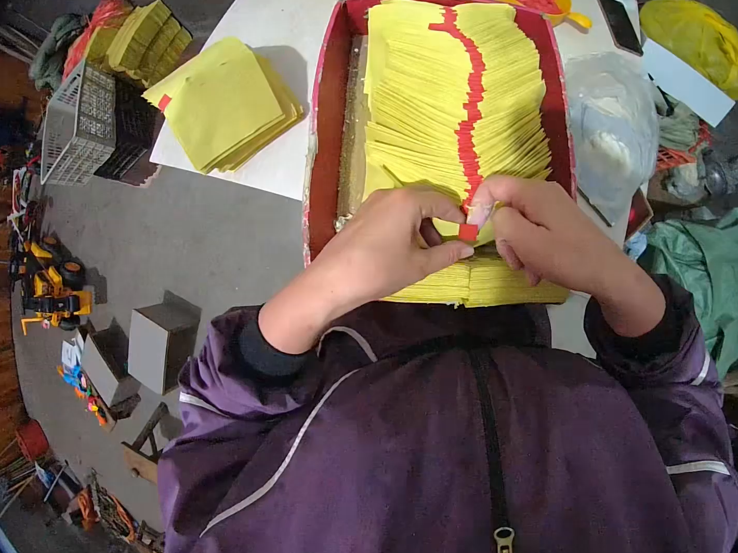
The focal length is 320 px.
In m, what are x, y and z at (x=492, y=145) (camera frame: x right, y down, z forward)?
(0.112, -0.124, 0.265)

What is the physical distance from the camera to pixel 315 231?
0.335 metres

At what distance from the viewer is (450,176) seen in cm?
27.2

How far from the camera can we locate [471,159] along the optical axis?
0.887 feet

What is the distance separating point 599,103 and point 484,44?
269 mm

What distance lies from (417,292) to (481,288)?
5.9 centimetres

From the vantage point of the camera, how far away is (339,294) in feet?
0.705

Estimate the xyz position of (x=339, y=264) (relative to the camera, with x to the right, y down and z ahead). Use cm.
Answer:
(-2.0, -0.8, 21.2)

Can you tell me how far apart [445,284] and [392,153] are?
0.129 m

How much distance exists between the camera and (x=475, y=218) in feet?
0.806

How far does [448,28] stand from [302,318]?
0.336 m

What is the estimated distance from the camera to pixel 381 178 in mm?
289

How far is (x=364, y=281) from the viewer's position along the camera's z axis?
21.6 centimetres

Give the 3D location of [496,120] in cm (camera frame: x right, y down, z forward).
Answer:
(11.7, -15.2, 26.2)

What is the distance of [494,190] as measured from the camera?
225 mm

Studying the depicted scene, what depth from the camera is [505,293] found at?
0.892ft
